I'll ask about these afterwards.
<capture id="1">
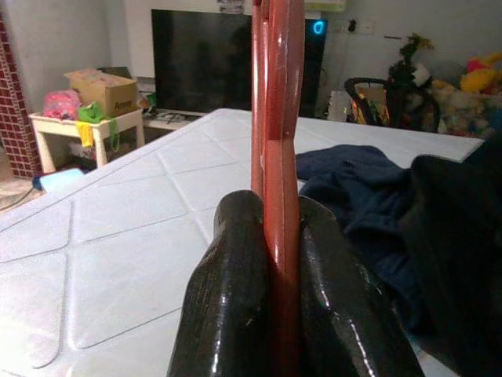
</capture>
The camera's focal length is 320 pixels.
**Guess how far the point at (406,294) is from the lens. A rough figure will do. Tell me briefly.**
I'd say 193 mm.

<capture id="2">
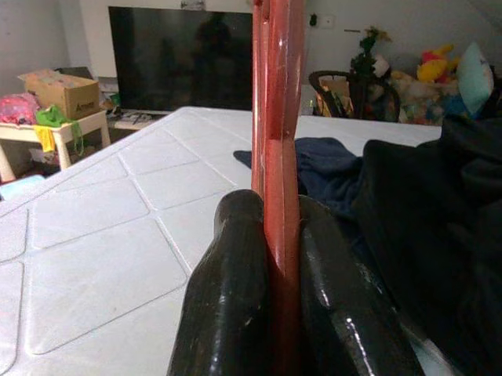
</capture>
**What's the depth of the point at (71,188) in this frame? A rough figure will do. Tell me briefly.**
Maybe 389 mm.

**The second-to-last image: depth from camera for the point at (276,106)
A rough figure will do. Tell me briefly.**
Approximately 84 mm.

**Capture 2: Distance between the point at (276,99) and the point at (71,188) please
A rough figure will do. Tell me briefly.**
roughly 380 mm

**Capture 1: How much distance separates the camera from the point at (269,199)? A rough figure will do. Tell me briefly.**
The camera is 75 mm from the point at (269,199).

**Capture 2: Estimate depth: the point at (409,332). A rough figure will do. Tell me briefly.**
It's about 217 mm away.

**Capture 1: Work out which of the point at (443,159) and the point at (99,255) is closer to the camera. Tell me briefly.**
That would be the point at (443,159).

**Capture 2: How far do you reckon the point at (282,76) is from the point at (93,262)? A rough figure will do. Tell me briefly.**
Looks like 249 mm.

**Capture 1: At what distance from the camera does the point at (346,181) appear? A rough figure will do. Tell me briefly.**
The point at (346,181) sits about 331 mm away.

